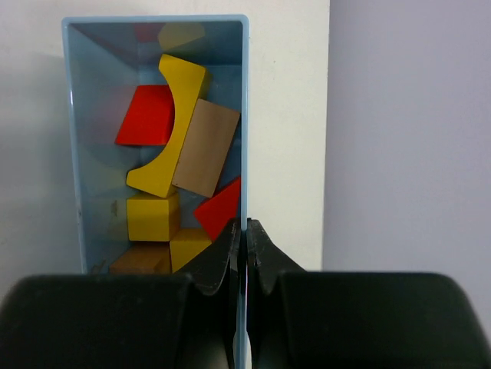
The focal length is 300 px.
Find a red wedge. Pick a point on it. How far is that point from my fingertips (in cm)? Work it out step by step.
Where the fingertips would meet: pixel (242, 225), depth ≈ 14.9 cm
Red wedge: pixel (147, 115), depth ≈ 16.6 cm
Forward = object depth - fingertip depth = 16.6 - 14.9 = 1.7 cm
Right of the fingertips ≈ -5.2 cm
Down from the fingertips ≈ -5.8 cm
Straight-line distance = √(forward² + right² + down²) = √(1.7² + (-5.2)² + (-5.8)²) = 8.0 cm
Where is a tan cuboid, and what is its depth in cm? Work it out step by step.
Pixel: (205, 147)
Edges: (192, 191), (219, 105)
Span in the image = √((219 - 192)² + (191 - 105)²) = 90 px
True span ≈ 5.0 cm
Depth = focal length × true span / span in the image = 300 × 5.0 / 90 = 16.7 cm
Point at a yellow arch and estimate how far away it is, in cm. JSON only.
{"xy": [165, 154], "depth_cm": 16.6}
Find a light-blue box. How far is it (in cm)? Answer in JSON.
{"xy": [76, 154], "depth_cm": 12.8}
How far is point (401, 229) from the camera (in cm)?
43.6
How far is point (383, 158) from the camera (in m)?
0.441
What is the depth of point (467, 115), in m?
0.376
